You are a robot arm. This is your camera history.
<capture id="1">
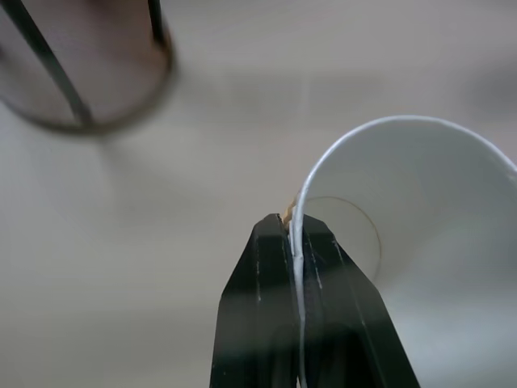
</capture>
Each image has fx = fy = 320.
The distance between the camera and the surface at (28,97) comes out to 7 inches.
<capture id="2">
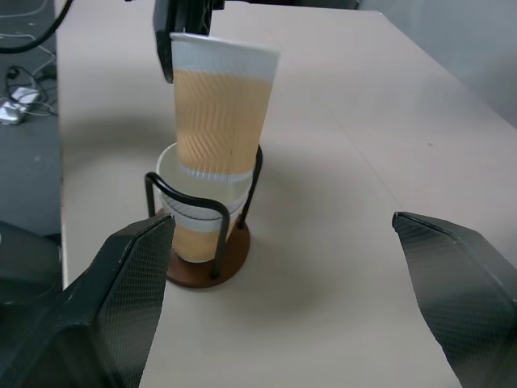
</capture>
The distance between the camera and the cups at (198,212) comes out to 9 inches.
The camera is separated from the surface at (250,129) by 8 inches.
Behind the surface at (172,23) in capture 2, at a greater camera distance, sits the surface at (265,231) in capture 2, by 5 inches.
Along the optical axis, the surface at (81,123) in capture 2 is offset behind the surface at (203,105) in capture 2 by 8 inches.
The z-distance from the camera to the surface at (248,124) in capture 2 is 8 inches.
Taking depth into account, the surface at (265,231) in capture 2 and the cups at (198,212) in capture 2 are 5 inches apart.
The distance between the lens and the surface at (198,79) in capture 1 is 8 inches.
